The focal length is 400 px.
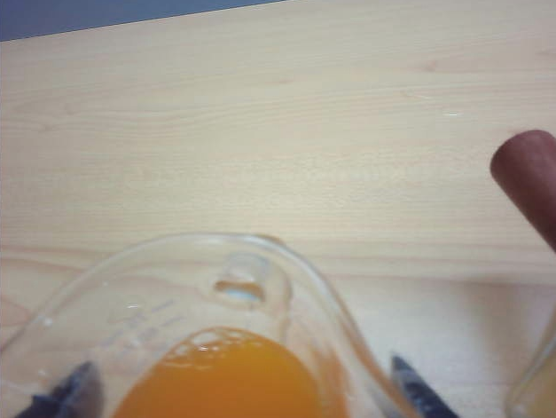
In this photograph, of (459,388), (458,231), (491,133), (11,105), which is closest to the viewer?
(459,388)

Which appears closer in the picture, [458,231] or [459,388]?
[459,388]

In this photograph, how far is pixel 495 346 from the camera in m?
0.116

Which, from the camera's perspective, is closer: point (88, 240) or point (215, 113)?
point (88, 240)

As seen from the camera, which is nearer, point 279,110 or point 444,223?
point 444,223

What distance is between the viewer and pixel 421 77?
24.2 cm

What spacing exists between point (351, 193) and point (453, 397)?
0.295 ft

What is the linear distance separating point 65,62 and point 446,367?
1.367 feet

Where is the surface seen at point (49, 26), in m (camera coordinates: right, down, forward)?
(-0.273, -0.218, 0.486)

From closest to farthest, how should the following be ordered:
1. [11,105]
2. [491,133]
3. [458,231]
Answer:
[458,231]
[491,133]
[11,105]

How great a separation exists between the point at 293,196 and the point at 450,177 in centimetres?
6.8

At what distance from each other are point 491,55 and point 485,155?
10.6 cm

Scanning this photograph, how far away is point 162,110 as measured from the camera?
273mm

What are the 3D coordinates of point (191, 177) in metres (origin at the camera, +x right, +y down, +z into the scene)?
(-0.045, -0.016, 0.208)

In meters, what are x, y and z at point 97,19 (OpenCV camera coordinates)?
(-0.211, -0.220, 0.475)

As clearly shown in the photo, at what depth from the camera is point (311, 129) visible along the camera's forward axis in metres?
0.221

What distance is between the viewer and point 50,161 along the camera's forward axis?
24.7cm

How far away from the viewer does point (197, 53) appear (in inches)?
13.55

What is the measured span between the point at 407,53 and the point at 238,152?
0.141m

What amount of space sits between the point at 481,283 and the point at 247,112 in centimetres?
16.8

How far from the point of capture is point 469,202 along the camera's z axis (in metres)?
0.159

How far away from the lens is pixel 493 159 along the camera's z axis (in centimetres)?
11.4

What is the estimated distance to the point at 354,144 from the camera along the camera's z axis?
204 mm
